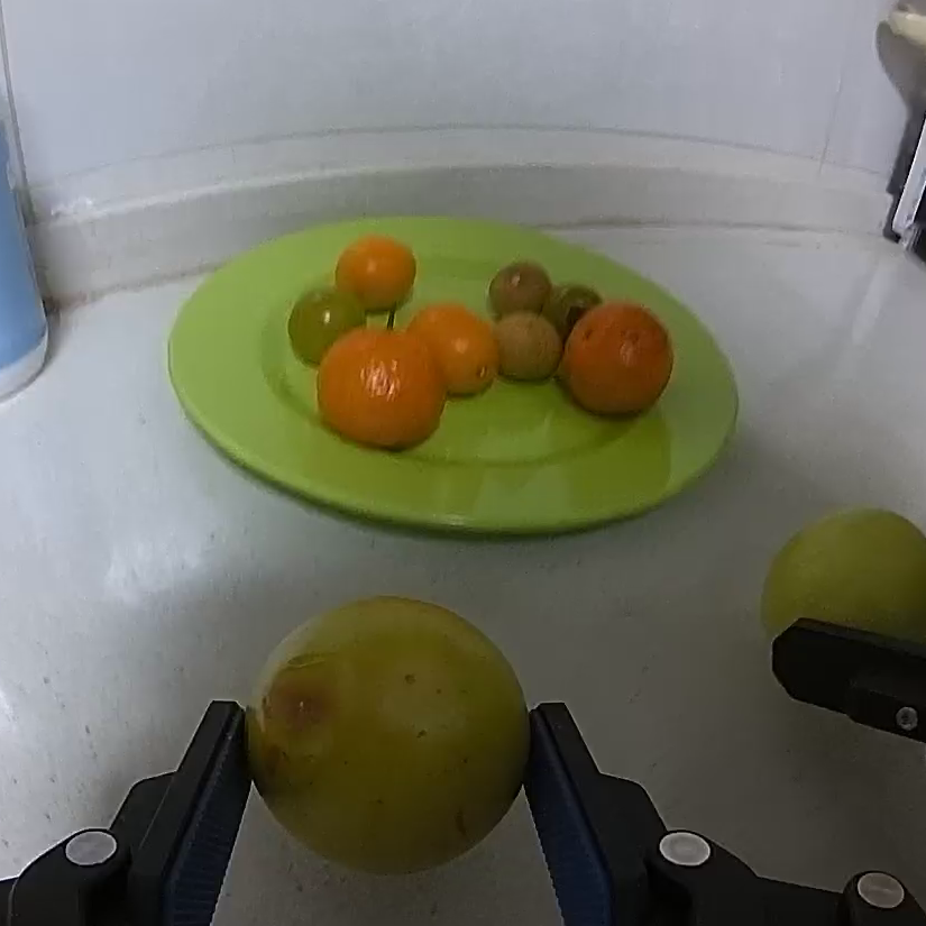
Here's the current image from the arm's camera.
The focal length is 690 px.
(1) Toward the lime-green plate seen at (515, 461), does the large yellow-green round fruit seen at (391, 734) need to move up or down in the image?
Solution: Up.
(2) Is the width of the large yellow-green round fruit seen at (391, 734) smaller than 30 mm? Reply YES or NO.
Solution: NO.
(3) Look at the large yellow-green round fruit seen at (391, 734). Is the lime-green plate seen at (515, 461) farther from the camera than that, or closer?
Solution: Farther.
